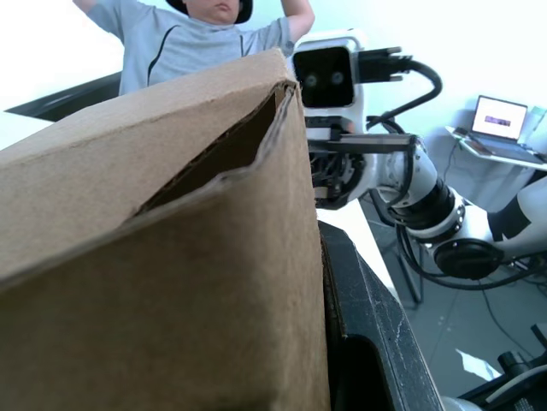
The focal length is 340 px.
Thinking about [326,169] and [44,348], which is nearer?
[44,348]

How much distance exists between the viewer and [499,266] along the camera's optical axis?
0.379 metres

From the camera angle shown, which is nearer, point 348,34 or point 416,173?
point 348,34

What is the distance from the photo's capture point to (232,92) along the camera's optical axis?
7.0 cm

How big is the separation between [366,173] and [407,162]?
4.05 inches

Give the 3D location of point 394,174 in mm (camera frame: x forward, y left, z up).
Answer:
(309, -112, 29)

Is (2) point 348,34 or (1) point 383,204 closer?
(2) point 348,34

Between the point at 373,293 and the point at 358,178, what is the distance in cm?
16.8

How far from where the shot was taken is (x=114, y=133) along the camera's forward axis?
0.074m

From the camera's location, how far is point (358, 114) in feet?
0.720

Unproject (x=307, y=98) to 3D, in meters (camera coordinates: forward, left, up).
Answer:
(0.224, -0.023, 0.071)

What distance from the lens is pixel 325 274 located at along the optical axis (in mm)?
69

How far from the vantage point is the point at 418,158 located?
1.032 ft

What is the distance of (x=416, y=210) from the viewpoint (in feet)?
1.126

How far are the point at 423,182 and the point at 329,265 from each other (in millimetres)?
291

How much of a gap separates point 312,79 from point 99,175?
7.17 inches

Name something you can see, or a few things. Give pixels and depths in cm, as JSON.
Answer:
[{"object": "box wall", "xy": [153, 247], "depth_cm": 4.7}]

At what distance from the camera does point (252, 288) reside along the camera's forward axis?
4.7 centimetres
